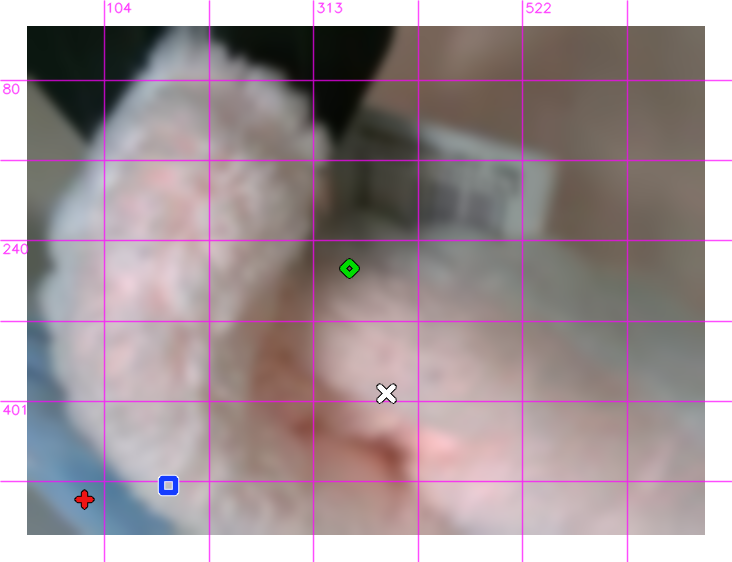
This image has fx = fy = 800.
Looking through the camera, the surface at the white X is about 0.078 metres away.
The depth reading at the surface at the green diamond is 0.078 metres.
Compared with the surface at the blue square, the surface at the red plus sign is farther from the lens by 0.395 metres.
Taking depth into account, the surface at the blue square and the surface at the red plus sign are 0.438 metres apart.
